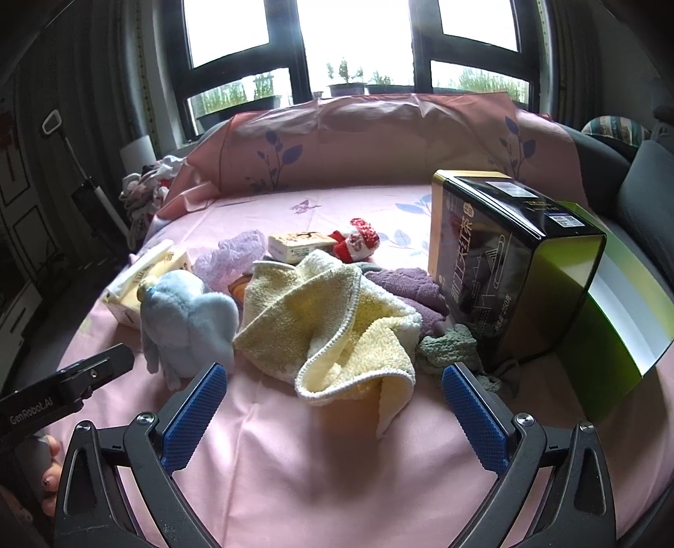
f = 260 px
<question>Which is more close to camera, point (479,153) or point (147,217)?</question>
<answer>point (479,153)</answer>
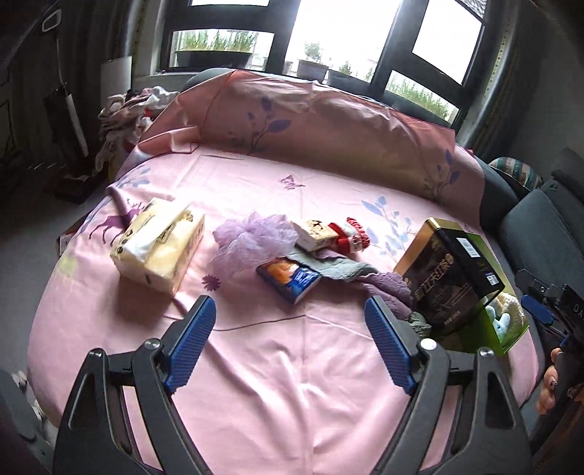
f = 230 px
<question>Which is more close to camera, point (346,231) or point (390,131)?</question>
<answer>point (346,231)</answer>
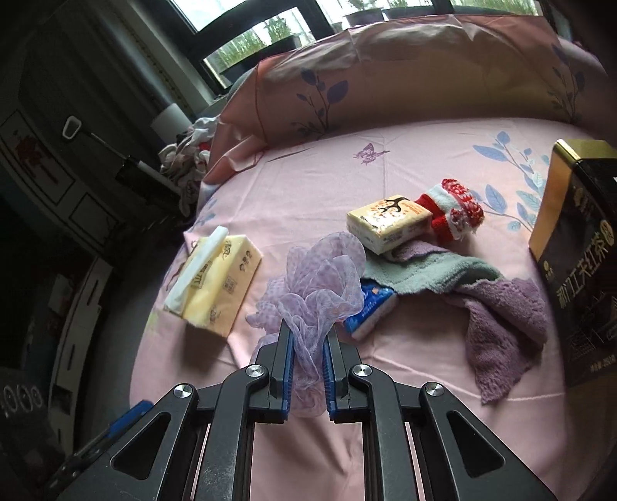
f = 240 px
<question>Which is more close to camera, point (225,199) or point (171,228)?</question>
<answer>point (225,199)</answer>
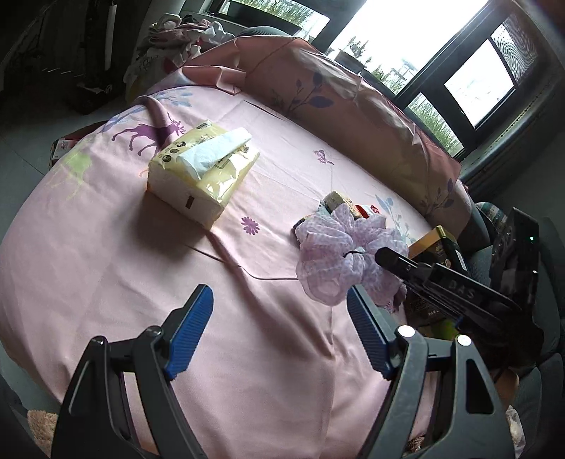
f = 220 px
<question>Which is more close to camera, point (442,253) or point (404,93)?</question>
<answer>point (442,253)</answer>
